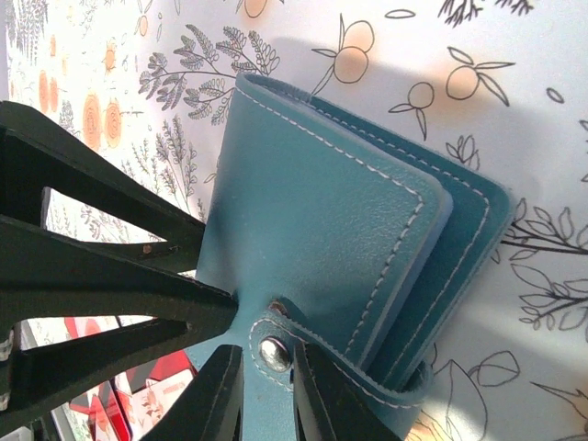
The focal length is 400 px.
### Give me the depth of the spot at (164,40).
Roughly 171 millimeters from the viewpoint.

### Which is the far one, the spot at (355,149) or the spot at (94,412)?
The spot at (94,412).

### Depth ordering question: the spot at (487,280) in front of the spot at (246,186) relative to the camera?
yes

